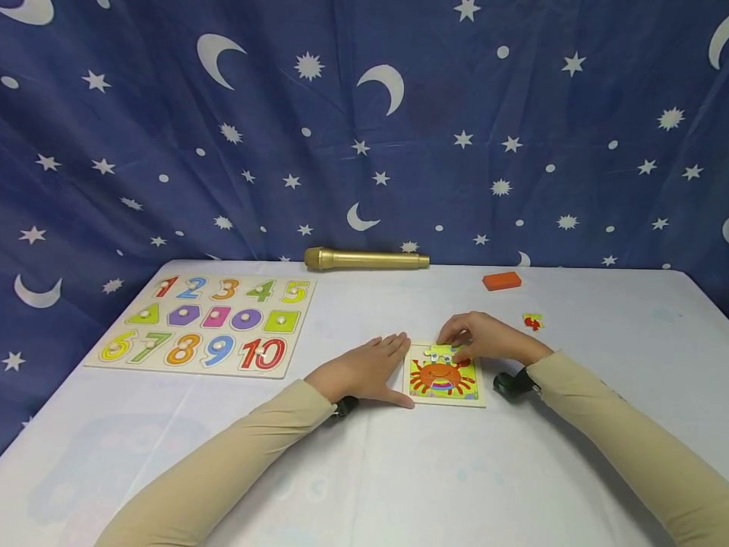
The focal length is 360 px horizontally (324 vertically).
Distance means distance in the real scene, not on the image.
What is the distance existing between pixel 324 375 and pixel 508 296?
36.2 cm

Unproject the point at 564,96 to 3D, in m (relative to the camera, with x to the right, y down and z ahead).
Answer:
(0.263, -0.257, 0.465)

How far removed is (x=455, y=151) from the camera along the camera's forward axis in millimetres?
531

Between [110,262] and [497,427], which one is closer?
[497,427]

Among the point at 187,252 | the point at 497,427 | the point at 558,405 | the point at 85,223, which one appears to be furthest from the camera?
the point at 187,252

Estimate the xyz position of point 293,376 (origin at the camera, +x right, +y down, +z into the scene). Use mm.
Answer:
(-99, 161, 516)

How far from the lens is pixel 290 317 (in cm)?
59.7

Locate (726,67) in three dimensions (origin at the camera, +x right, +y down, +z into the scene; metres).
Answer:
(0.456, -0.288, 0.436)

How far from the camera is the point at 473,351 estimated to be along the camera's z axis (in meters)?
0.494

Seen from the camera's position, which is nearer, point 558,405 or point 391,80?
point 558,405

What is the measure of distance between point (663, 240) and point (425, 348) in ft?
1.627

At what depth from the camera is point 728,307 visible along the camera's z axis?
1.928ft

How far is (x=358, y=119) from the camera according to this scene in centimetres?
50.5

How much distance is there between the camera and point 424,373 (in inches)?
19.88

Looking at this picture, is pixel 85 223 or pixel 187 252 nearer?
pixel 85 223

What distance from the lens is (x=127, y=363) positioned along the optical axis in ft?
1.784

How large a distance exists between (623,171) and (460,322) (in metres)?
0.370

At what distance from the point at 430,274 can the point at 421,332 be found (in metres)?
0.156

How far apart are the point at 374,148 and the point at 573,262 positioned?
449 mm

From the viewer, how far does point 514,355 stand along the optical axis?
17.91 inches

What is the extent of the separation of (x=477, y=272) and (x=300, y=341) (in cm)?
34.9

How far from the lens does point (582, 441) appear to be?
421mm

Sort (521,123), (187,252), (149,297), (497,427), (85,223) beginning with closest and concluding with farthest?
(497,427) < (521,123) < (85,223) < (149,297) < (187,252)
